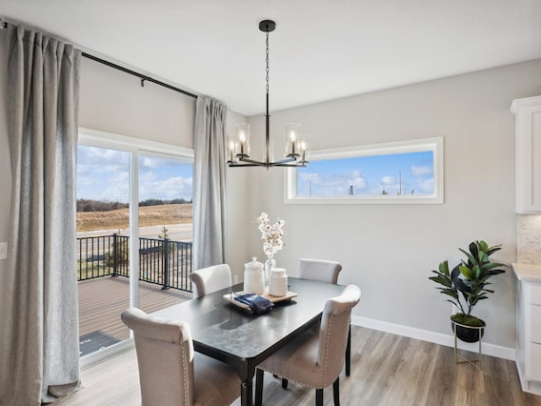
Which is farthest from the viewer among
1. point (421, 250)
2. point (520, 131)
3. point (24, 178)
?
point (421, 250)

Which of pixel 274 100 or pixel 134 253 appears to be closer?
pixel 134 253

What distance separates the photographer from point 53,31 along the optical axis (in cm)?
240

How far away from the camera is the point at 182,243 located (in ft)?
12.5

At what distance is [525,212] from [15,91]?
4.18m

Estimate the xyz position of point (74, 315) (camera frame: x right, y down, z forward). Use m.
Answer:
(-1.59, 0.92, 2.50)

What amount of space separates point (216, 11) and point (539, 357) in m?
3.53

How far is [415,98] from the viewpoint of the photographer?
347cm

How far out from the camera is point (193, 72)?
10.5 ft

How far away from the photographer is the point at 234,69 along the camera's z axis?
3.12 meters

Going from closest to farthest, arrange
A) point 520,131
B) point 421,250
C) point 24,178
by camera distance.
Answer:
1. point 24,178
2. point 520,131
3. point 421,250

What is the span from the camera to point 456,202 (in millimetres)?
3261

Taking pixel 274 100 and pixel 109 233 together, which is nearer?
pixel 109 233

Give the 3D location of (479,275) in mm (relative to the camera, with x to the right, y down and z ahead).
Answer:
(1849, 645, 2779)

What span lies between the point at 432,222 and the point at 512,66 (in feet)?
5.45

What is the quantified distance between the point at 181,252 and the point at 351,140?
2523 mm

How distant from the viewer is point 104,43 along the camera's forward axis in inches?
102

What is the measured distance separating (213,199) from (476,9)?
120 inches

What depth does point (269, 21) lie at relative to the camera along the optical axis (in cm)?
228

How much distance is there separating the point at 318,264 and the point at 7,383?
8.66 ft

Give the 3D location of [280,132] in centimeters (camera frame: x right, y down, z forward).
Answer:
(14, -100, 446)

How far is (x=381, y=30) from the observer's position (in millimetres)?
2418

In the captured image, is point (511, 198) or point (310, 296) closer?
point (310, 296)
